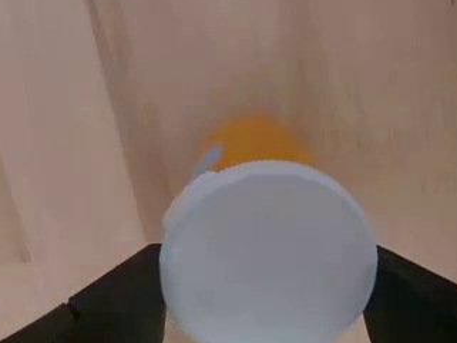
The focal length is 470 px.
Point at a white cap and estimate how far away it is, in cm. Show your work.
Location: (269, 261)
Opposite edges: (189, 183), (337, 334)
Apparent size = √((337 - 189)² + (334 - 183)²) = 211 px
Physical size ≈ 4.4 cm
Distance from the camera = focal length · physical size / apparent size = 470 · 4.4 / 211 = 9.8 cm
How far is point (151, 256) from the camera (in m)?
0.097
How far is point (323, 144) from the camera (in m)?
0.153
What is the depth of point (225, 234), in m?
0.092
